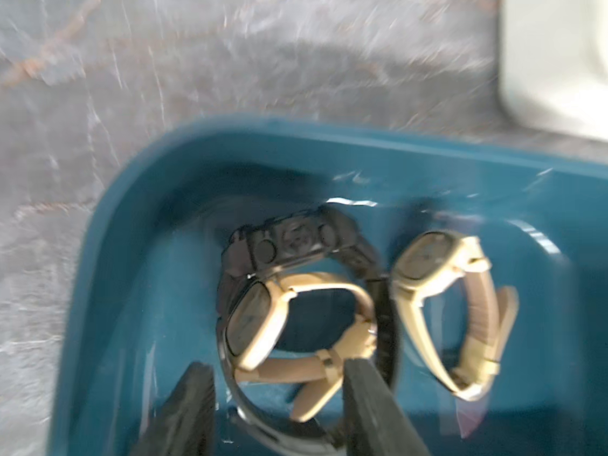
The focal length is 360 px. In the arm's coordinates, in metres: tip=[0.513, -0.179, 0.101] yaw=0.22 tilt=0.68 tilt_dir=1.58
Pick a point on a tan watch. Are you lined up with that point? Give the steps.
Tan watch: pixel (254, 324)
Where the gripper would land, going straight down: (254, 341)
Gap right in the picture ≈ 0.000 m
Gap up in the picture ≈ 0.005 m
Picture right, in the arm's axes = (cos(yaw), sin(yaw)) = (cos(0.22), sin(0.22)) = (0.976, 0.218)
Picture up, in the arm's axes = (-sin(yaw), cos(yaw)) = (-0.218, 0.976)
Move = gap right · picture right + gap up · picture up = 0.000 · (0.976, 0.218) + 0.005 · (-0.218, 0.976) = (-0.001, 0.005) m
Goal = tip + move = (0.513, -0.179) + (-0.001, 0.005) = (0.512, -0.174) m
Distance to move = √((-0.001)² + 0.005²) = 0.005 m
Lined up (within 0.02 m)? 0.005 < 0.02, so yes
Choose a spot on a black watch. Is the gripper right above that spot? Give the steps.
Black watch: pixel (295, 240)
Where the gripper would land, going straight down: (254, 341)
Gap right in the picture ≈ 0.014 m
Gap up in the picture ≈ 0.035 m
Picture right, in the arm's axes = (cos(yaw), sin(yaw)) = (cos(0.22), sin(0.22)) = (0.976, 0.218)
Picture up, in the arm's axes = (-sin(yaw), cos(yaw)) = (-0.218, 0.976)
Move = gap right · picture right + gap up · picture up = 0.014 · (0.976, 0.218) + 0.035 · (-0.218, 0.976) = (0.006, 0.037) m
Goal = tip + move = (0.513, -0.179) + (0.006, 0.037) = (0.519, -0.142) m
Distance to move = √(0.006² + 0.037²) = 0.037 m
Lined up (within 0.02 m)? 0.037 ≥ 0.02, so no
